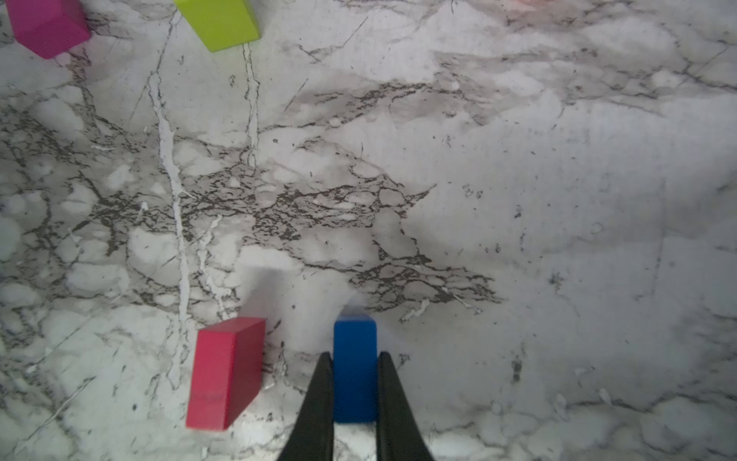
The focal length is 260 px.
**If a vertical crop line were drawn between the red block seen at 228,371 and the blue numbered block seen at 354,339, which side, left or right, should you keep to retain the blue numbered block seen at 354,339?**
right

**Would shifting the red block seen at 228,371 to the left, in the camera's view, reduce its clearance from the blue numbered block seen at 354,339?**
no

